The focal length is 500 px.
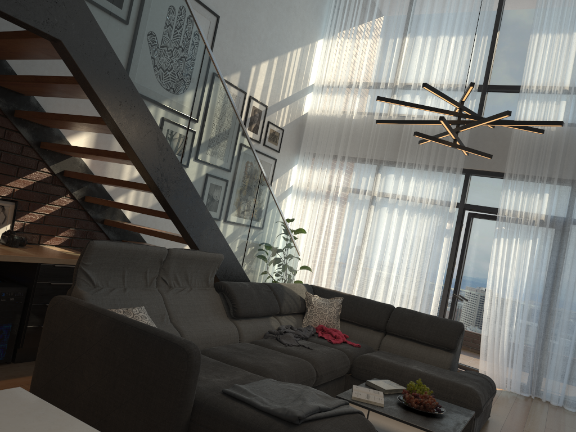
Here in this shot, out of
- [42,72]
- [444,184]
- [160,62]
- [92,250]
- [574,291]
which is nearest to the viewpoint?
[92,250]

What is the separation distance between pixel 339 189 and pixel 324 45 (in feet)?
7.14

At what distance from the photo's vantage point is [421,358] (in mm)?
4381

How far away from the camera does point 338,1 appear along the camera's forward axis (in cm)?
725

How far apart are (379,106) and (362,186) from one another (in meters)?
1.11

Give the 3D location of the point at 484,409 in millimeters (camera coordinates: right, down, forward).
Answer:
(1482, 1461, 3760)

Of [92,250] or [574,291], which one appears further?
[574,291]

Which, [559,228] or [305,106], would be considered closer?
[559,228]

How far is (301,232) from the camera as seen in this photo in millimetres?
6849

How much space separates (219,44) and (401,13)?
2.85 m

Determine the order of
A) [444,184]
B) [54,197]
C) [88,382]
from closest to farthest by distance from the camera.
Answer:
1. [88,382]
2. [54,197]
3. [444,184]

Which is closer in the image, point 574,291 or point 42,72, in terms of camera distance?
point 42,72

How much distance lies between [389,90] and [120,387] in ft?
17.9

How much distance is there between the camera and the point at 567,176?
5512 millimetres

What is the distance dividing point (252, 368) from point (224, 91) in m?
2.13

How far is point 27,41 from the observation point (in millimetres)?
2906

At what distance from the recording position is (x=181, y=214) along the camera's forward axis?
366 cm

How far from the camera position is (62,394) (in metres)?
2.60

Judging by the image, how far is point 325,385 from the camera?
3.69 meters

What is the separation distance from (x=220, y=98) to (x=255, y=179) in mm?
861

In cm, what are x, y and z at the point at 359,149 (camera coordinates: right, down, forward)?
(97, -90, 681)

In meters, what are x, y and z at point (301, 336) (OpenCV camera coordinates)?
(0.11, 1.00, 4.14)

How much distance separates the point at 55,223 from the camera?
4.14 metres
